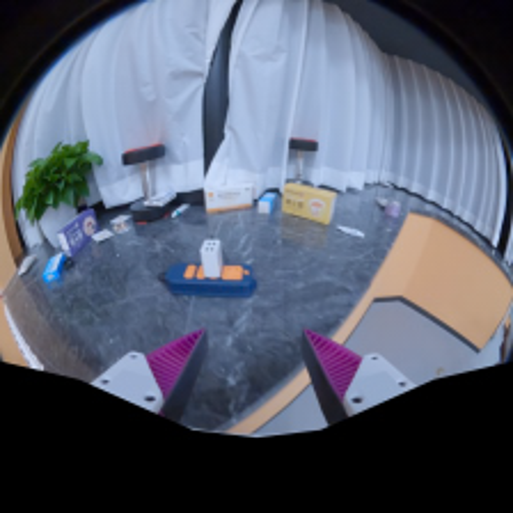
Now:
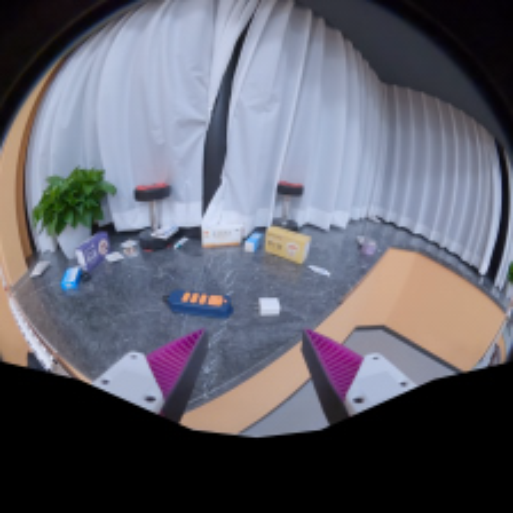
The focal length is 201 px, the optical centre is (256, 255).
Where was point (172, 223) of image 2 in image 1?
[169, 188]
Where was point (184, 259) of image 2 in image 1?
[185, 229]
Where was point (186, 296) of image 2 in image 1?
[191, 270]
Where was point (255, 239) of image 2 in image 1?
[270, 198]
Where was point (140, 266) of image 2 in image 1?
[132, 242]
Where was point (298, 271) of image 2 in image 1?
[327, 232]
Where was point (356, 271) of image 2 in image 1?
[386, 233]
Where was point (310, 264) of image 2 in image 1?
[338, 225]
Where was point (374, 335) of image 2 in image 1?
[392, 307]
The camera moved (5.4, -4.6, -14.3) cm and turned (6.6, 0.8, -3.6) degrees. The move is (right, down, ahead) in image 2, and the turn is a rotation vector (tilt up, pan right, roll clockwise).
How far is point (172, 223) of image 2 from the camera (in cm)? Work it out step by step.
Match in image 1: (169, 188)
Lens distortion: too large to triangulate
Estimated depth ~ 85.8 cm
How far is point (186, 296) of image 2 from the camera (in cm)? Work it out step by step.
Match in image 1: (191, 270)
Lens distortion: small
Corrected for the turn = (191, 270) rotated by (-6.6, -0.8, 3.6) degrees = (185, 289)
Shift in y = 289 - 296 = -7 px, too small to triangulate
Estimated depth ~ 50.3 cm
